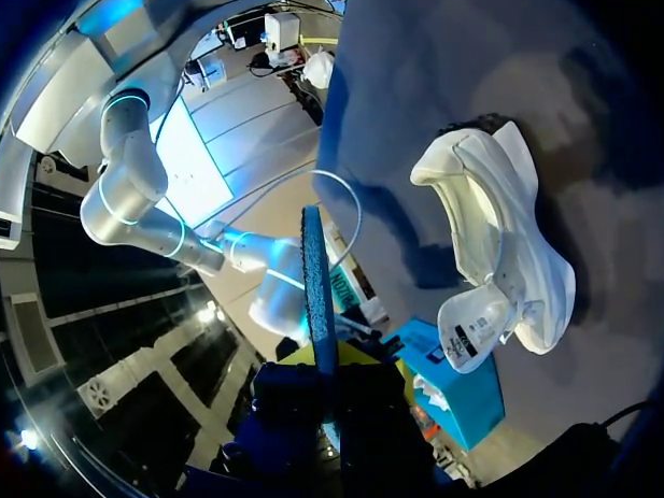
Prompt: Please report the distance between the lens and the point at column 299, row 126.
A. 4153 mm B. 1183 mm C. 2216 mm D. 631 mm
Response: C

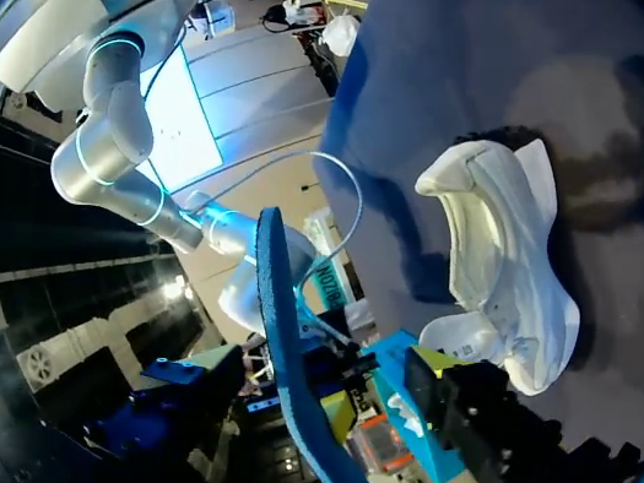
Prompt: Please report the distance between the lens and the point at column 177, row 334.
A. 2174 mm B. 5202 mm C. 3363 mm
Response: B

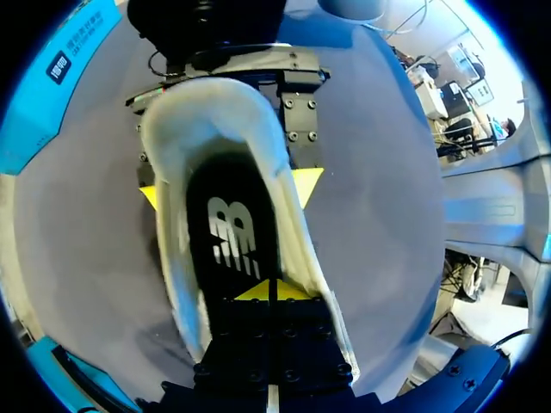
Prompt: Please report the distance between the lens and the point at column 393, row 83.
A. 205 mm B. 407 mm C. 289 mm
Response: A

